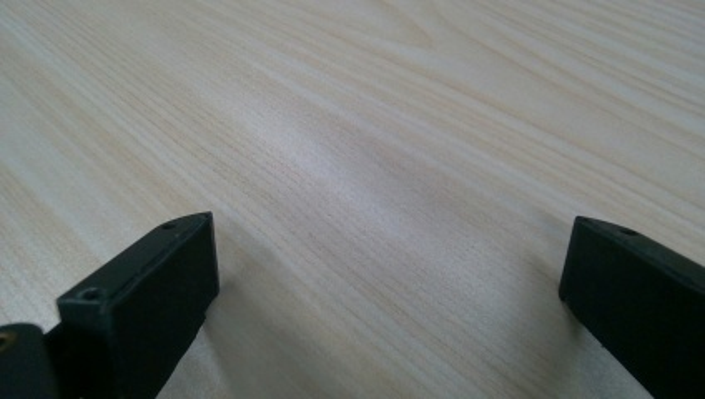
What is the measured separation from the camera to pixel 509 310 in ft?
0.319

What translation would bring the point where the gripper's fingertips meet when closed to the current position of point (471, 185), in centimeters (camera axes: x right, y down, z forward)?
(2.9, -1.1, 0.2)

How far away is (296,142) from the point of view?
0.398 feet

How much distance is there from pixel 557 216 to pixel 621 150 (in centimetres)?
3.6

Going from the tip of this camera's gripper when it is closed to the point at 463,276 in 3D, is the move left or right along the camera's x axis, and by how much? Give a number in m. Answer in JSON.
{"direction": "right", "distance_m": 0.022}

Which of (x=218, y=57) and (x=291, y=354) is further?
(x=218, y=57)

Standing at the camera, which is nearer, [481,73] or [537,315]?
[537,315]

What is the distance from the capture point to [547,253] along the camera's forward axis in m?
0.104

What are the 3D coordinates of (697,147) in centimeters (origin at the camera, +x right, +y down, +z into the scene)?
(11.5, -1.7, 12.0)

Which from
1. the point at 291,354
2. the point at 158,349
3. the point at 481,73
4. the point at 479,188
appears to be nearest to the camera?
the point at 158,349

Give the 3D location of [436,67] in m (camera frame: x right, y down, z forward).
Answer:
(0.032, -0.050, 0.137)

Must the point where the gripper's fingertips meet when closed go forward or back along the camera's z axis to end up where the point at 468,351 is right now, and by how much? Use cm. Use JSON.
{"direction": "back", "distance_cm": 2.0}

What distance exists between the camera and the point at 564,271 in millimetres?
92

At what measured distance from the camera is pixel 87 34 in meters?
0.146

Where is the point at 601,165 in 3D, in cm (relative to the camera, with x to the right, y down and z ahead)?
(8.1, -1.1, 11.7)

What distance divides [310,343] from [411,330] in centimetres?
2.7

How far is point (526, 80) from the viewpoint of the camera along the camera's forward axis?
13.4cm

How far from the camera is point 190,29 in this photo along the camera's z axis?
0.146 metres

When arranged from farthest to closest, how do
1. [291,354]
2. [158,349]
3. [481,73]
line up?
[481,73]
[291,354]
[158,349]

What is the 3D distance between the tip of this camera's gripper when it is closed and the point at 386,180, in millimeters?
13

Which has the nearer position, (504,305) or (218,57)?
(504,305)

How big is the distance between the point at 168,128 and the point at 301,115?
4.6 centimetres

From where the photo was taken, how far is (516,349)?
3.66 inches

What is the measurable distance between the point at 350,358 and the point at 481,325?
0.117ft

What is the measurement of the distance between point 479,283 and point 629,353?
0.037m

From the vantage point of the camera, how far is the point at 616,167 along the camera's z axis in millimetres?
117

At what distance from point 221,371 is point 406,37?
0.132m
